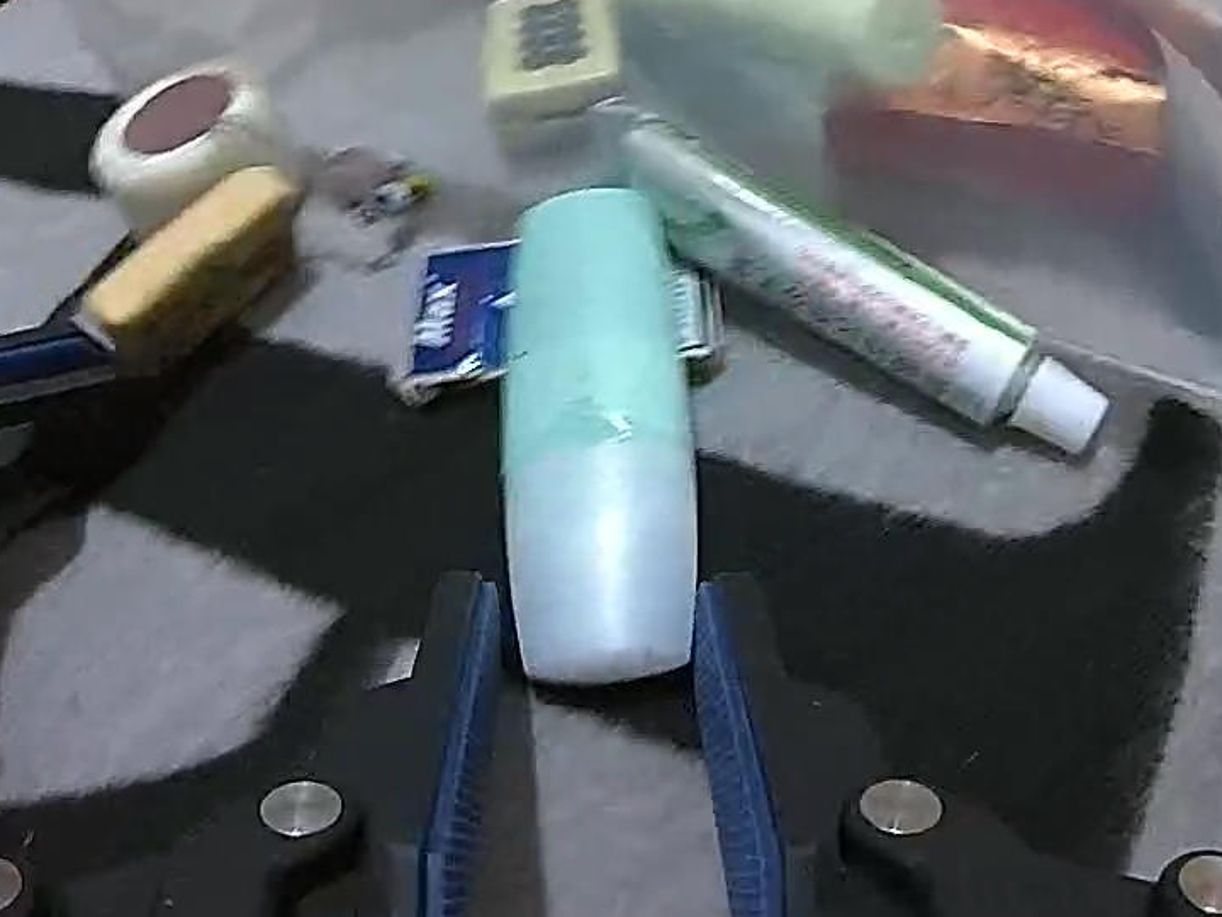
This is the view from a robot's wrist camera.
The toothpaste tube, when compared with the mint bottle in the photo, sits on the right.
In the image, the toothpaste tube is, relative to the blue card pack, on the right.
The mint bottle is the target; the vertical direction the blue card pack needs to travel in the image is down.
The vertical direction in the picture that takes the mint bottle to the toothpaste tube is up.
